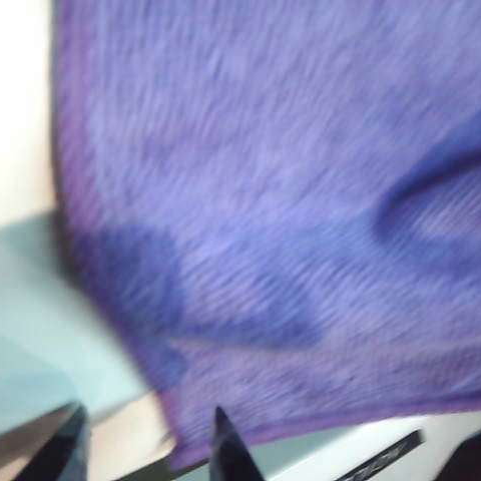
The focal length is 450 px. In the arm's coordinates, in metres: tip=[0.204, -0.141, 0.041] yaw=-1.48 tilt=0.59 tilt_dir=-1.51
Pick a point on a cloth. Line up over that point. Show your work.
Cloth: pixel (283, 175)
Spot straight below the gripper: (113, 368)
Error right in the picture ≈ 0.040 m
Error up in the picture ≈ 0.044 m
Picture right, in the arm's axes = (cos(yaw), sin(yaw)) = (cos(-1.48), sin(-1.48)) = (0.091, -0.996)
Picture up, in the arm's axes = (-sin(yaw), cos(yaw)) = (0.996, 0.091)
Move = error right · picture right + error up · picture up = 0.040 · (0.091, -0.996) + 0.044 · (0.996, 0.091) = (0.047, -0.036) m
Target = tip + move = (0.204, -0.141) + (0.047, -0.036) = (0.251, -0.177) m
Length of the move = √(0.047² + (-0.036)²) = 0.059 m
Lined up before moving (within 0.02 m)? 0.059 ≥ 0.02, so no
